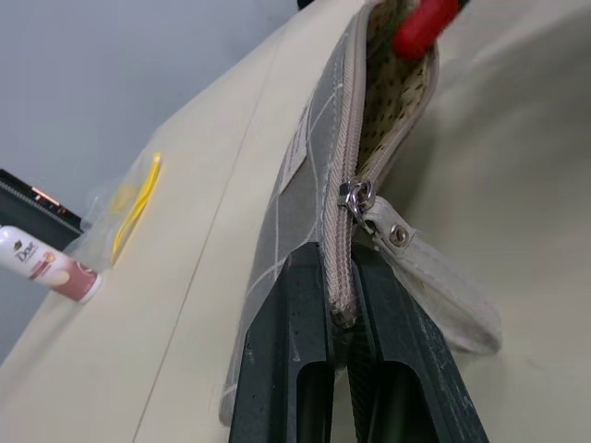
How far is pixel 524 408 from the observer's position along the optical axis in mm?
102

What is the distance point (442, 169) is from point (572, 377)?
106 mm

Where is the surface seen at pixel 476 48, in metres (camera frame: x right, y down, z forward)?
(0.112, -0.108, 0.227)

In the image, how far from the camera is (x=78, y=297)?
42.8 centimetres

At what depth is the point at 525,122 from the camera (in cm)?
16.6

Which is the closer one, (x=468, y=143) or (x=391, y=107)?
(x=391, y=107)

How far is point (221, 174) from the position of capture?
39.5 centimetres

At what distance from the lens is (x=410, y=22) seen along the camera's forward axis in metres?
0.132

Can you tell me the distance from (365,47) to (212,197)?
274mm

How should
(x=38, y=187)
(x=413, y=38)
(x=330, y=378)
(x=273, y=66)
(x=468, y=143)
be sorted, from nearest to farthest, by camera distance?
(x=330, y=378) < (x=413, y=38) < (x=468, y=143) < (x=273, y=66) < (x=38, y=187)

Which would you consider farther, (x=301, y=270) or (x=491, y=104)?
(x=491, y=104)

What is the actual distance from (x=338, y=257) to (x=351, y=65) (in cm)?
6.5

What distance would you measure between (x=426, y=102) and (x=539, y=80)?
3.56 inches

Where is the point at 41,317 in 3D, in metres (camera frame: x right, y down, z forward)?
(-0.368, 0.139, 0.520)

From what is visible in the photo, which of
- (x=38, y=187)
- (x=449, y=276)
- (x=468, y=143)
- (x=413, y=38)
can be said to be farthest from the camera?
(x=38, y=187)

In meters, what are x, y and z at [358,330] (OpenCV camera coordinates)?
(0.012, 0.021, 0.069)

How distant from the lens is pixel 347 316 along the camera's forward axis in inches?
2.77

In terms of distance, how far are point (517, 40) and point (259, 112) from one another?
0.293 meters

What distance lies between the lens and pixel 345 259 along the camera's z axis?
7.7cm

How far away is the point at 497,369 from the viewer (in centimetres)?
11.2

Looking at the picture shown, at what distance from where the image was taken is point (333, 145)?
9.7cm

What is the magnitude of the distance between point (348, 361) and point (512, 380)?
6.7 cm

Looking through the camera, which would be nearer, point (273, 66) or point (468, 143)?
point (468, 143)
